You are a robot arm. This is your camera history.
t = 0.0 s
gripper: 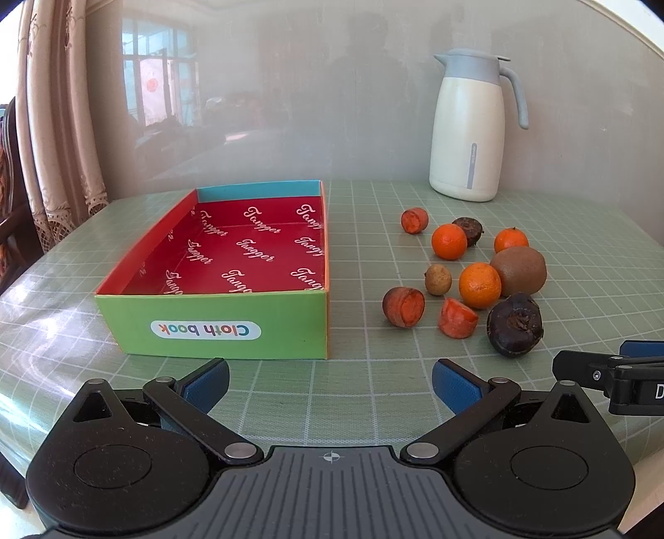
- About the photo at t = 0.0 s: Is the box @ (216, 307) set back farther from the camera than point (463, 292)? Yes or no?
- no
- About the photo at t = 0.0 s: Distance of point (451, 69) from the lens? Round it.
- Roughly 15 inches.
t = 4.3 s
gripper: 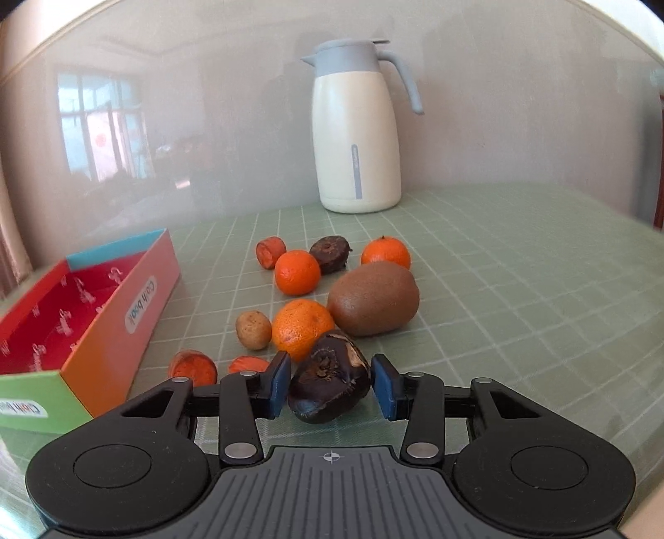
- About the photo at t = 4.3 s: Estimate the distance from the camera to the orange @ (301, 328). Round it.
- The depth is 7 inches.
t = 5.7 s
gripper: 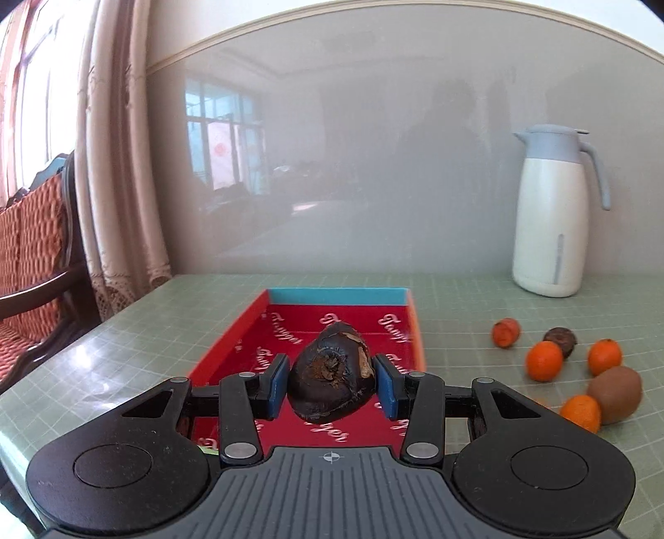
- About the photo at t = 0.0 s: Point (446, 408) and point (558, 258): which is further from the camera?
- That's point (558, 258).
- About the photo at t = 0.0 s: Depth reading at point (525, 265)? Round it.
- I'd estimate 9 inches.
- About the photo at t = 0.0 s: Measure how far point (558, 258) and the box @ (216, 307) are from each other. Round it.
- Just about 15 inches.
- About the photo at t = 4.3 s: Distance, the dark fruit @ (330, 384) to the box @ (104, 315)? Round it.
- About 6 inches apart.
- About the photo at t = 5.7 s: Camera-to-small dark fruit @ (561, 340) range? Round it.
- Roughly 10 inches from the viewpoint.
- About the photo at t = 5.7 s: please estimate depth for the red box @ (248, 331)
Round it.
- 12 inches from the camera.
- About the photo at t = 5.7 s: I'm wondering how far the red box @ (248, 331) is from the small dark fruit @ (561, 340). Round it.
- Somewhere around 13 inches.
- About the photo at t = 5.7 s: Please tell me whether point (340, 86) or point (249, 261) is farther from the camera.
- Point (249, 261).
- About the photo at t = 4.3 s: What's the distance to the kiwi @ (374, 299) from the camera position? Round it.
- Depth: 7 inches.
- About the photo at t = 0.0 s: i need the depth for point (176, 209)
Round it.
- Roughly 12 inches.
